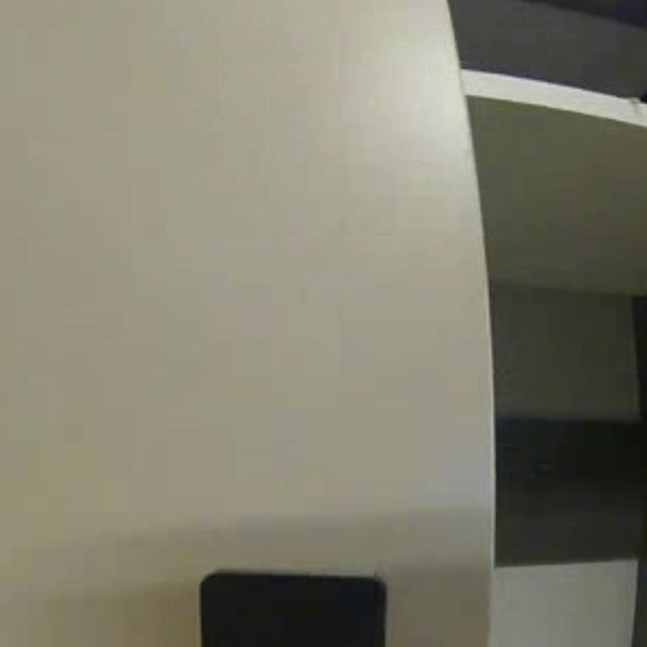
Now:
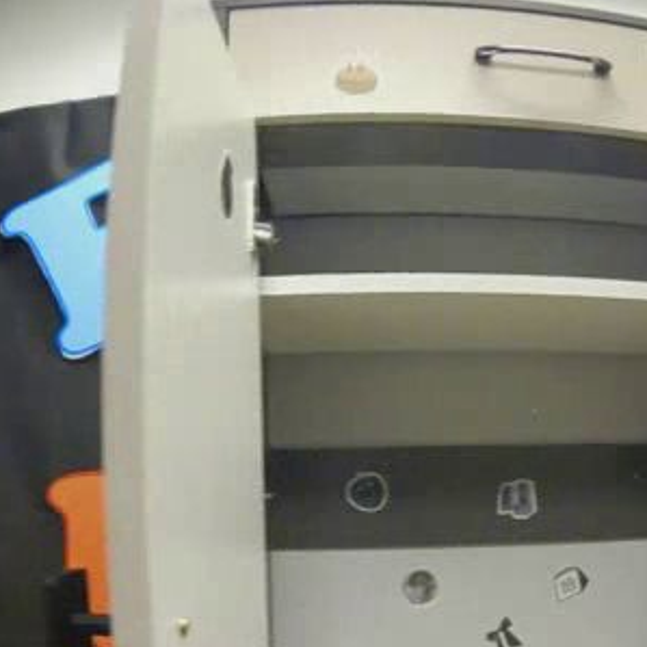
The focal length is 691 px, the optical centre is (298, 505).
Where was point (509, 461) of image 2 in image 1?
hidden
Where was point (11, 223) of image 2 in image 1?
out of view
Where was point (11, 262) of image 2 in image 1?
out of view
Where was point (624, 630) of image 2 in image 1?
out of view
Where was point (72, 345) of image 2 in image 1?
out of view
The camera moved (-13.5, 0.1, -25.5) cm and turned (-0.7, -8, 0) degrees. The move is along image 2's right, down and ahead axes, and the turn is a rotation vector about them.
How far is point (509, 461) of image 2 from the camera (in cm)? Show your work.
Match in image 1: hidden, so can't triangulate
Estimated depth ~ 74.5 cm
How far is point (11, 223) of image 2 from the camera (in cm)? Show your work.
Match in image 1: out of view, so can't triangulate
Estimated depth ~ 92.9 cm
